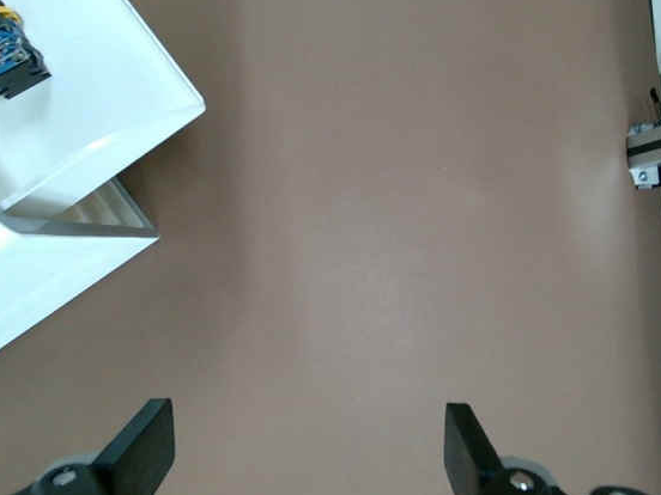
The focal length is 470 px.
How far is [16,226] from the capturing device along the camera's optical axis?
9.72 inches

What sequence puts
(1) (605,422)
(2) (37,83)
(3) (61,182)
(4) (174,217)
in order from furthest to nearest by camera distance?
(1) (605,422) → (4) (174,217) → (2) (37,83) → (3) (61,182)

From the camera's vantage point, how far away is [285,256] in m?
0.530

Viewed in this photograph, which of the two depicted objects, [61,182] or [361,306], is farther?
[361,306]

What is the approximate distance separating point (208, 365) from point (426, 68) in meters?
0.423

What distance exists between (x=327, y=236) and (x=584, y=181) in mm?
319

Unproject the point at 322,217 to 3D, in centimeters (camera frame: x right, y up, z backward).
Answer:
(-0.9, 3.5, -53.2)

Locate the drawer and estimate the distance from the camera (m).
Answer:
(91, 87), 0.325 m

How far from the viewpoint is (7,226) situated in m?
0.240

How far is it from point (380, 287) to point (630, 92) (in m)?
0.390

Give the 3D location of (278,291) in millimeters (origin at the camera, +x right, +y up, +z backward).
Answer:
(-59, -50, -530)

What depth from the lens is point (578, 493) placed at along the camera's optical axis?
55.4cm

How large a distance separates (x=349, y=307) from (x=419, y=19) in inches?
13.62

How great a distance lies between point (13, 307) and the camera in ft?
1.243

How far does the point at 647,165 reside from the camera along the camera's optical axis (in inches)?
20.68

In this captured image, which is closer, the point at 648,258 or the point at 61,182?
the point at 61,182

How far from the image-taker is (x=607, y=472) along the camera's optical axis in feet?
1.825

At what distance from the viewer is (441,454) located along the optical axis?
54.4cm
